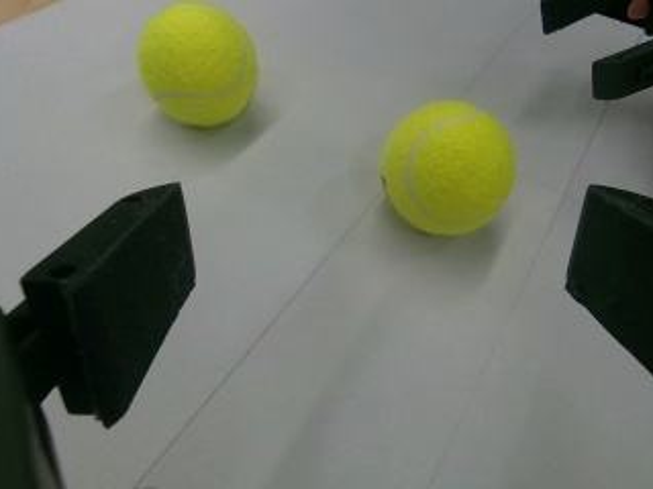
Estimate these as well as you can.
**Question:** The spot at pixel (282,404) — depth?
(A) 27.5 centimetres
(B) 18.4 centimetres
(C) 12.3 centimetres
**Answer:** B

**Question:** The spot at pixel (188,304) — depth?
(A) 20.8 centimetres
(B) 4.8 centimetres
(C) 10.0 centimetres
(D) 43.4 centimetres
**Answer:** A

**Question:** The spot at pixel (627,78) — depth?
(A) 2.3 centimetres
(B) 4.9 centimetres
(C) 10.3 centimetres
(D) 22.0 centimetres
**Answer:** D

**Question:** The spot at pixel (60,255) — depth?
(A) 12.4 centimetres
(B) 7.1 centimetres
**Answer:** B

